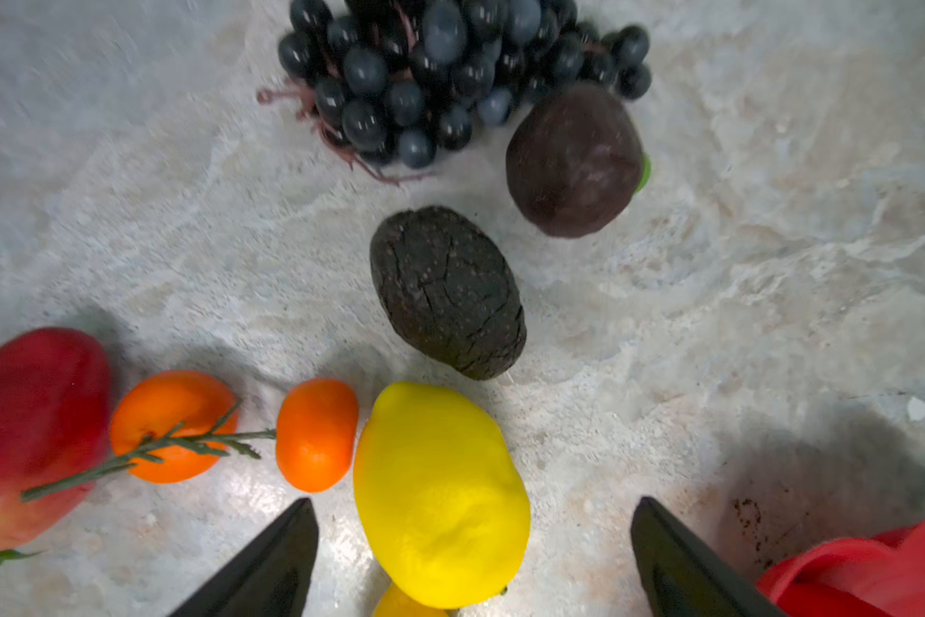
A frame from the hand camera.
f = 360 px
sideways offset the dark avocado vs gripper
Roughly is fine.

Left: 1 cm.

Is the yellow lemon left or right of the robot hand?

Left.

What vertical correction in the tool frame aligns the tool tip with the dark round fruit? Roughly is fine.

Up: 7 cm.

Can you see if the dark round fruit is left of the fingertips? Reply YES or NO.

NO.

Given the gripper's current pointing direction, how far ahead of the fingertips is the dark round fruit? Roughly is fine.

9 cm.

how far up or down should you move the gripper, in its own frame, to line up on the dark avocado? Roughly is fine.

Up: 3 cm.

